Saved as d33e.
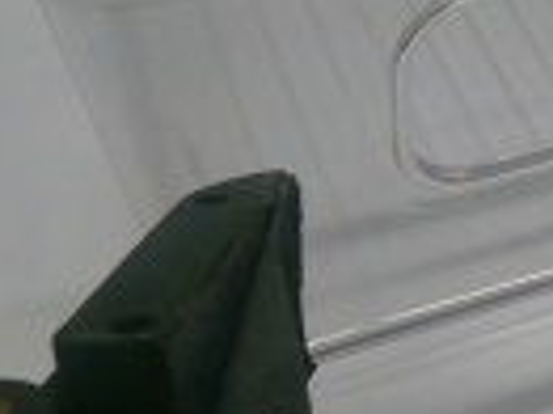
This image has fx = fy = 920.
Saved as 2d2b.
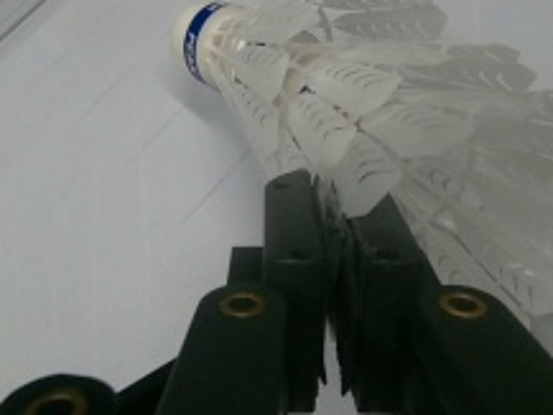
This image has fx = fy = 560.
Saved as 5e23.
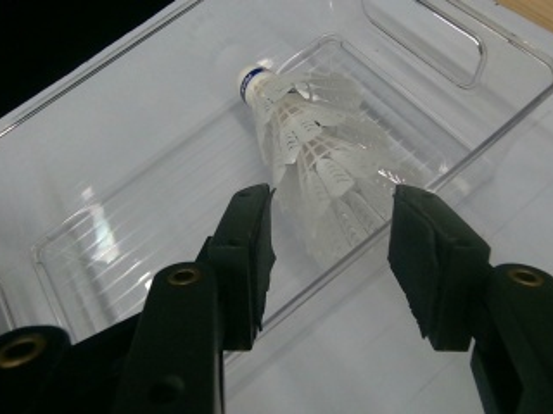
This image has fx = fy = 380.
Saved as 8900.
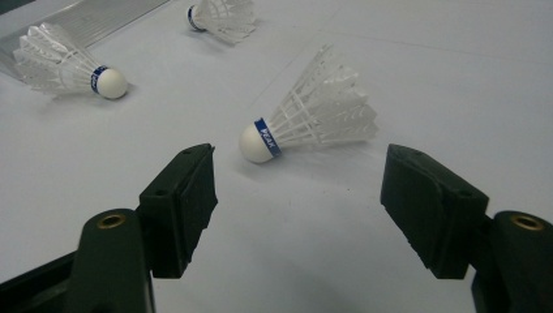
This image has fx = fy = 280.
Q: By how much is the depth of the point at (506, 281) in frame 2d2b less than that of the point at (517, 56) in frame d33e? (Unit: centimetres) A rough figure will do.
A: 8
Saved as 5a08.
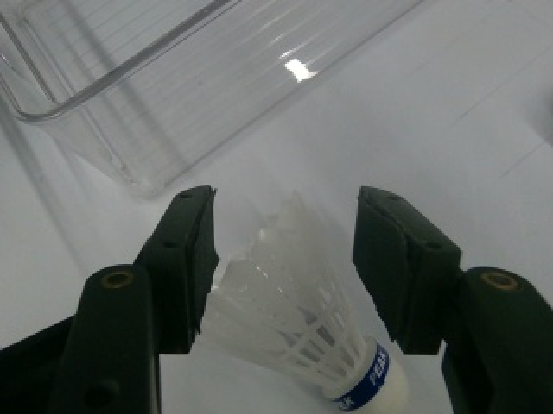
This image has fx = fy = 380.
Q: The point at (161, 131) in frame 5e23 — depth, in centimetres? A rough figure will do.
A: 27
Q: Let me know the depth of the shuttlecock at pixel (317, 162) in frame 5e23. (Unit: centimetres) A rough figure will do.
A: 17
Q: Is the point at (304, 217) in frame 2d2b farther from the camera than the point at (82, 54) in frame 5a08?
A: Nope
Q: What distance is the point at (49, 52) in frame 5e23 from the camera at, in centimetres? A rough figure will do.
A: 33
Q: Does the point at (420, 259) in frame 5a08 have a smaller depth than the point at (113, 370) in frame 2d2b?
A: Yep
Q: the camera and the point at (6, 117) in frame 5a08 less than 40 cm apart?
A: Yep
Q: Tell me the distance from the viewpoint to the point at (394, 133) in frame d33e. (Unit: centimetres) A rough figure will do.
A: 12
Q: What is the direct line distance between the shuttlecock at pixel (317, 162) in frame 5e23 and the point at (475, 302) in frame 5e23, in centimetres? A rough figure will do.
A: 11
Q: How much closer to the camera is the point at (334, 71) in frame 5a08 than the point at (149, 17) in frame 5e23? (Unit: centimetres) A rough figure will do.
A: 14
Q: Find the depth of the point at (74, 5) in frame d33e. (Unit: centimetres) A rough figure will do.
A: 9
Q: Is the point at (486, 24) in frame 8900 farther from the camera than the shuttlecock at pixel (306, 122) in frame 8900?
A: Yep
